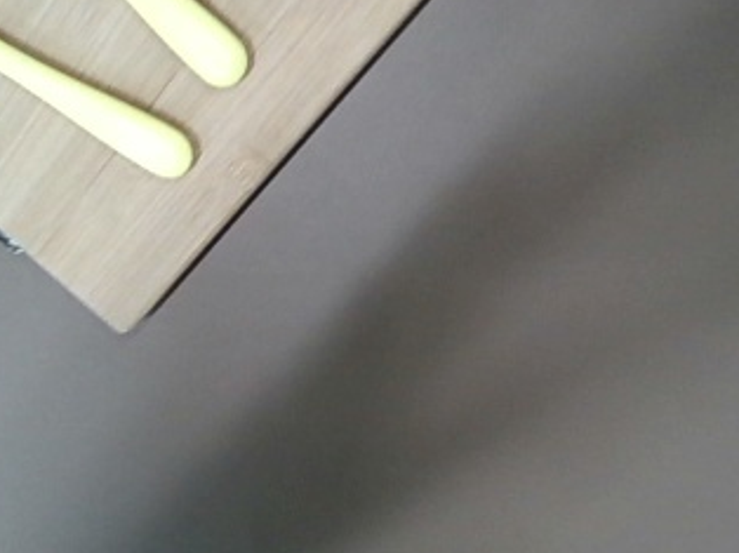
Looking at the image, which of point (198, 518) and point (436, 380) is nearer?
point (436, 380)

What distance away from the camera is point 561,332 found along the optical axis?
15.56 inches

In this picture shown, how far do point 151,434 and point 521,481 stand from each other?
184 mm

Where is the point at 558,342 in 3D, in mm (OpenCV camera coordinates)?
(83, 29, 397)

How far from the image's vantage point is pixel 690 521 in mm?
415

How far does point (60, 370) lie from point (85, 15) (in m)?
0.177

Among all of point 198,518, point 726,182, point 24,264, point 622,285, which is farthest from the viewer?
point 198,518

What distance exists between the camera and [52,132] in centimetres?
40.2

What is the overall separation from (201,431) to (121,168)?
0.137 m

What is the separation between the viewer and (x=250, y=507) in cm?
46.2

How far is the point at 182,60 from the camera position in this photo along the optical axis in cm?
37.8

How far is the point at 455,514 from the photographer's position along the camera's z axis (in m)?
0.439

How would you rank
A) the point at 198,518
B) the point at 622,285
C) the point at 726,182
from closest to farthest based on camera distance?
the point at 726,182
the point at 622,285
the point at 198,518

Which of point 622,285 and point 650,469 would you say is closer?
point 622,285

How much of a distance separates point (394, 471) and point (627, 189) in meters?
0.174

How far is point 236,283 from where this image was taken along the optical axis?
41.9 cm

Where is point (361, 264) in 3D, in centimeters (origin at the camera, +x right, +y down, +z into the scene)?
(-0.3, -0.5, 40.3)

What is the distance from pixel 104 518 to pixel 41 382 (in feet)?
0.272

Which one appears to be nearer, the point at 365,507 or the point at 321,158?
the point at 321,158

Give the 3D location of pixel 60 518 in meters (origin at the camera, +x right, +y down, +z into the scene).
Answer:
(-0.167, 0.131, 0.490)

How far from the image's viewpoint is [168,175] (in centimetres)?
39.1

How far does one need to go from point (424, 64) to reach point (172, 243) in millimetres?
137

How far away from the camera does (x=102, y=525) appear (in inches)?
19.15
